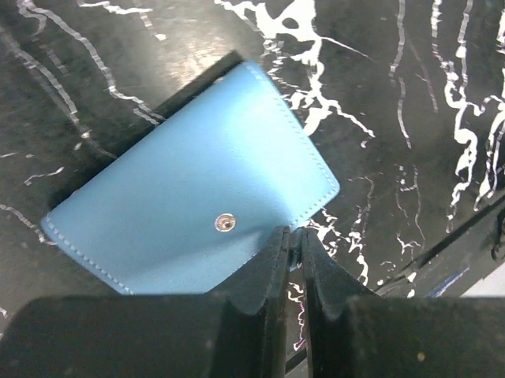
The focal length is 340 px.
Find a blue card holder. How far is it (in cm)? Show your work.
Location: (223, 177)
Edge pixels: (97, 277), (298, 123)
Span in the image = sqrt((298 - 97)^2 + (277 - 123)^2) = 253 px
Real span: about 10.3 cm
Distance from the camera = focal length * real span / span in the image = 340 * 10.3 / 253 = 13.8 cm
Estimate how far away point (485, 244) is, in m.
0.40
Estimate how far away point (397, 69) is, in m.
0.20
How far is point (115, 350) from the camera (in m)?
0.03
